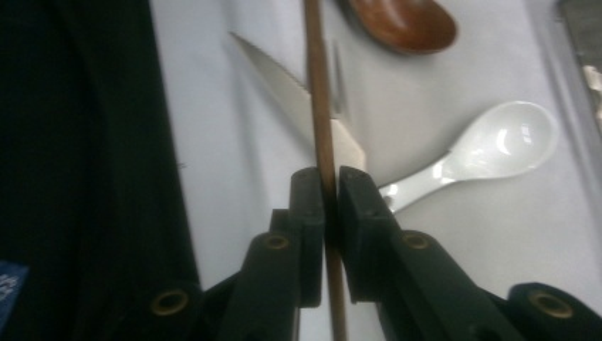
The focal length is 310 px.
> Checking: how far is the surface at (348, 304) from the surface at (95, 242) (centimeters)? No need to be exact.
approximately 15 cm
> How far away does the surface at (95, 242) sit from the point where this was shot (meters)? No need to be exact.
approximately 0.18 m
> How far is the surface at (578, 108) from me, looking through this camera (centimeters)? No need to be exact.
approximately 21 cm
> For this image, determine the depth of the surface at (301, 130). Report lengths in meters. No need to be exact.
approximately 0.16 m
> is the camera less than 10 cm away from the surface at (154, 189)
no
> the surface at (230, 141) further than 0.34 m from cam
no
